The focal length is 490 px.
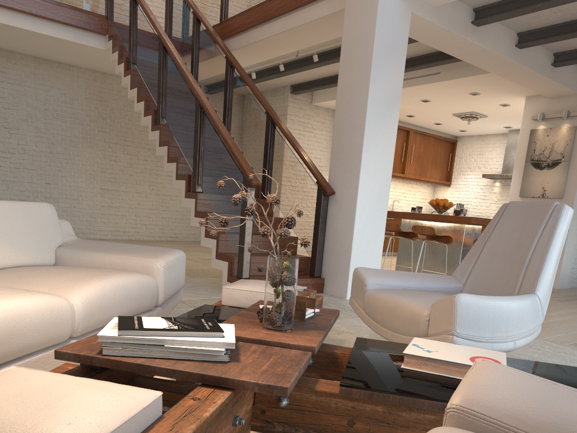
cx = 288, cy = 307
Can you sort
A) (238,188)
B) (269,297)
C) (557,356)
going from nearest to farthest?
1. (269,297)
2. (557,356)
3. (238,188)

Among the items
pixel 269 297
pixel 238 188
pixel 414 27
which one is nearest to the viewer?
pixel 269 297

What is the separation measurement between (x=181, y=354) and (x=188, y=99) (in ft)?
15.1

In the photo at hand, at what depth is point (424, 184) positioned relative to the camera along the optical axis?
38.8 ft

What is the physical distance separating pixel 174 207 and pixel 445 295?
311 inches

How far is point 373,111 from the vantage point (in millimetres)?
4591

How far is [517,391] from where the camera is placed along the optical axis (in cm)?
103

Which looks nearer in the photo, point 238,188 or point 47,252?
point 47,252

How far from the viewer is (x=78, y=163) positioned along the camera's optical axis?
8519mm

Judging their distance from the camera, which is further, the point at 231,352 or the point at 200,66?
the point at 200,66

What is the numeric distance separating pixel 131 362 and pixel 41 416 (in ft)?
1.51

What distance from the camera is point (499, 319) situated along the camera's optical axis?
2.26 meters

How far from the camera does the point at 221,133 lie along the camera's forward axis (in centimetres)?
470

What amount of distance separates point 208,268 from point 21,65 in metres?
4.79

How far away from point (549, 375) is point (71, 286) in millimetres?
1989

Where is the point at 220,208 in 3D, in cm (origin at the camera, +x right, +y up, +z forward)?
(-67, 99, 488)

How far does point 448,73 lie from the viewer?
700cm

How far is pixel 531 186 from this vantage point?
7498mm

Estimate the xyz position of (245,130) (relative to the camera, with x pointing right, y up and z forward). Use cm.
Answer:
(-53, 219, 606)

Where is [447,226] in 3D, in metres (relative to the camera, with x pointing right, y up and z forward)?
(2.05, 1.05, 6.34)

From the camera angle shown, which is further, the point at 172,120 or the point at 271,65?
the point at 271,65

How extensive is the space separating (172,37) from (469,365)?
25.2ft

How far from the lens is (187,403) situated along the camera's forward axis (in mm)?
1206
